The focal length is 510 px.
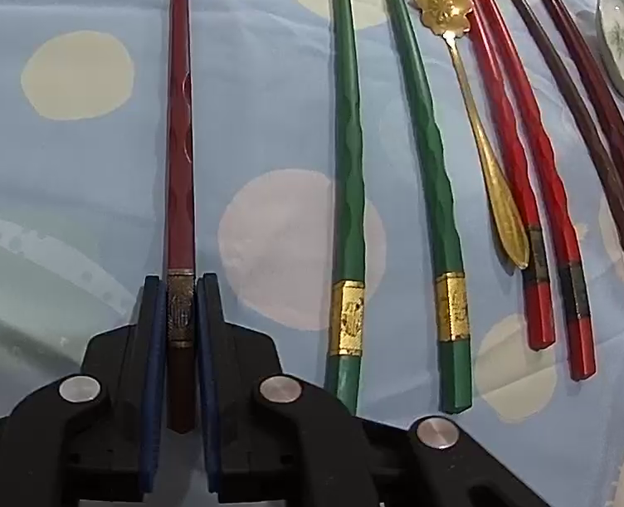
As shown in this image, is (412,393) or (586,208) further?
(586,208)

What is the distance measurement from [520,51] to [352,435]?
186 mm

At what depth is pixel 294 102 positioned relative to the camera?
0.506 ft

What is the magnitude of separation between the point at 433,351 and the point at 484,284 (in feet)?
0.093

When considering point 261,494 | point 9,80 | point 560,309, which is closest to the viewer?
point 261,494

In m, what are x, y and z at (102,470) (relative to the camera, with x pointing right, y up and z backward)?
(-0.029, -0.034, -0.067)

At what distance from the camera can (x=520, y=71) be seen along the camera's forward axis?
0.188 metres

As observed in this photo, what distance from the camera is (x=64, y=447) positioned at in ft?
0.215

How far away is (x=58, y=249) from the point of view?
11.9 cm

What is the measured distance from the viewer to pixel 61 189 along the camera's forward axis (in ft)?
0.405

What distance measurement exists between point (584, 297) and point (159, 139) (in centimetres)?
15.1

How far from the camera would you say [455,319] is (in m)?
0.144

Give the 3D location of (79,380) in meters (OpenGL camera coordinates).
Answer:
(-0.037, -0.023, -0.078)

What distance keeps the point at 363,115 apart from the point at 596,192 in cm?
10.7

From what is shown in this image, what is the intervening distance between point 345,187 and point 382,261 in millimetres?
24

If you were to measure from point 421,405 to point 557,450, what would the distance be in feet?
0.192

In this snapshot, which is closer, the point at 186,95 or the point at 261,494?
the point at 261,494

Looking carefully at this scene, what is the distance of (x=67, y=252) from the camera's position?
12.0 cm

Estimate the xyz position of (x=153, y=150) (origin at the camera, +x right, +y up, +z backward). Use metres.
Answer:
(-0.044, 0.028, -0.135)

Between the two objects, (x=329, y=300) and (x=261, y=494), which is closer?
(x=261, y=494)

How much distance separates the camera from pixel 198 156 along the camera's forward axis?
0.455 feet

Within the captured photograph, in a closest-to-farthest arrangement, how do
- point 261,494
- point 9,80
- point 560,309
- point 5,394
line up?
1. point 261,494
2. point 5,394
3. point 9,80
4. point 560,309

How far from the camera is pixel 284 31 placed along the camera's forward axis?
6.37 inches
